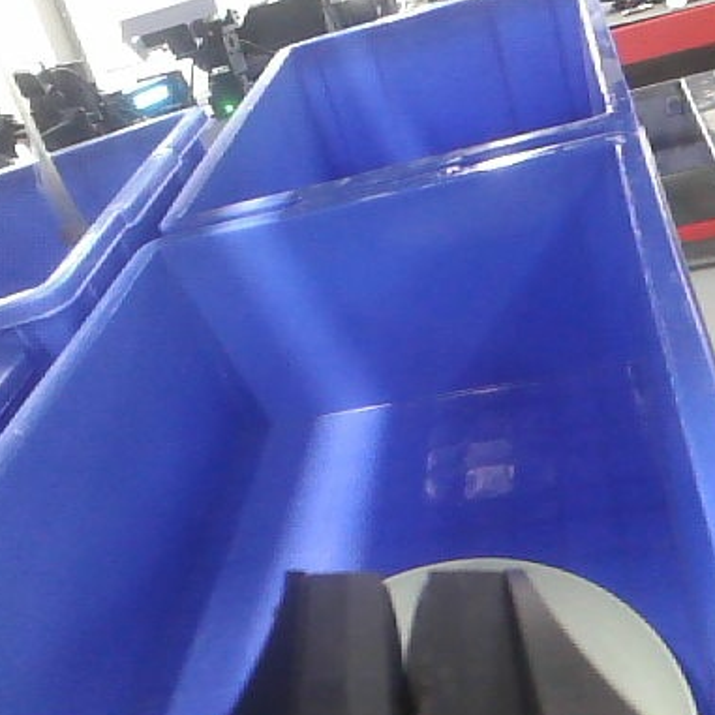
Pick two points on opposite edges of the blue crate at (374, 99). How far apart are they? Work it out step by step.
Physical size: about 33.7 cm
Opposite edges: (221, 134), (613, 45)
Size in the image = sqrt((613 - 221)^2 + (134 - 45)^2) = 402 px
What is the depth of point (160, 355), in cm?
62.5
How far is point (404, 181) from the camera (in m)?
0.62
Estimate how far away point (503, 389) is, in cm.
69.0
